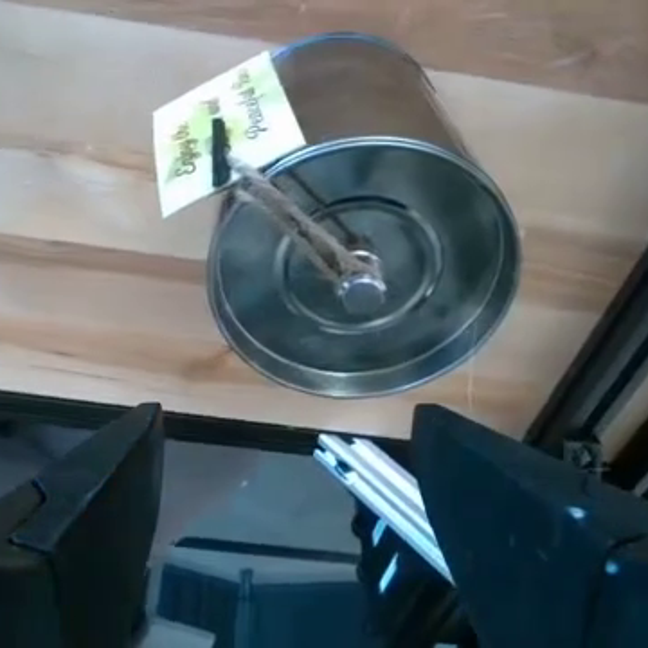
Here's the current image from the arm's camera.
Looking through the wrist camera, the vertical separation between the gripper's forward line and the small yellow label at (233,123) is 2.0 inches up.
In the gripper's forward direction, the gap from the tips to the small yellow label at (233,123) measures 2.3 inches.
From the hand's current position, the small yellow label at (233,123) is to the left.
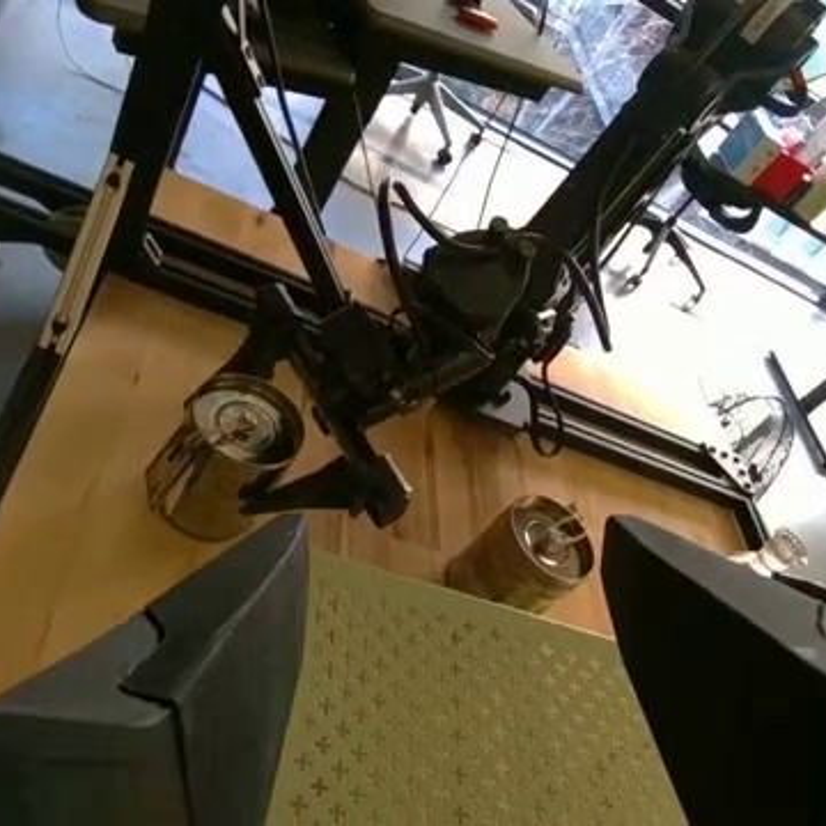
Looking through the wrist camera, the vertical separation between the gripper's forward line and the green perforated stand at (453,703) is 7.6 inches down.
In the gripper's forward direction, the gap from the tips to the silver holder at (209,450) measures 12.5 inches.
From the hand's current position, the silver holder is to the left.
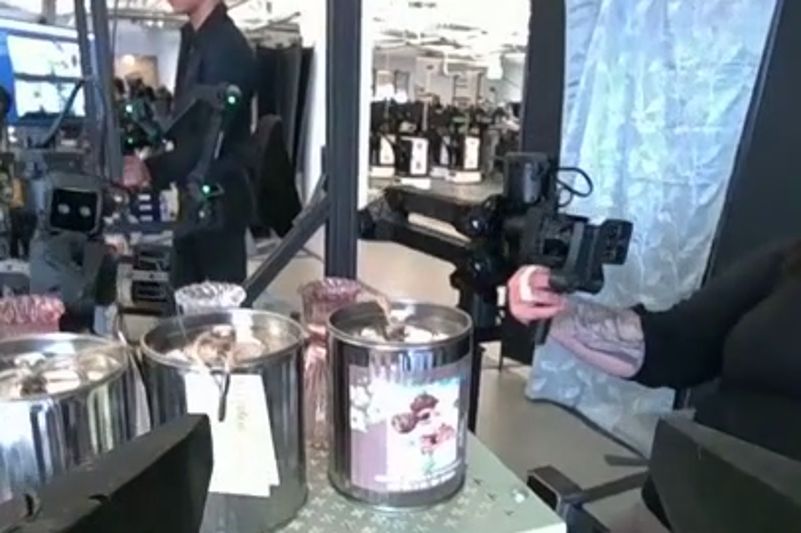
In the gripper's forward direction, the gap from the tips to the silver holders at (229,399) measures 6.0 inches.
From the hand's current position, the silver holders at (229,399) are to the left.
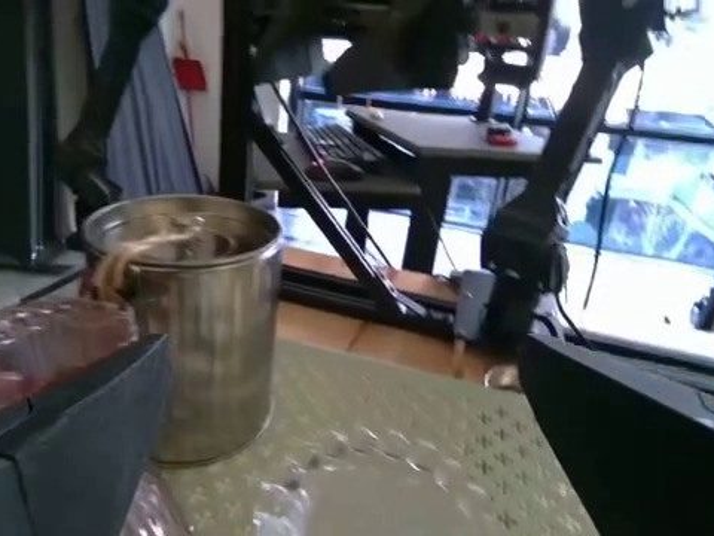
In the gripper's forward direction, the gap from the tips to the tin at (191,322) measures 2.1 inches.
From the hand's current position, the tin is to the left.
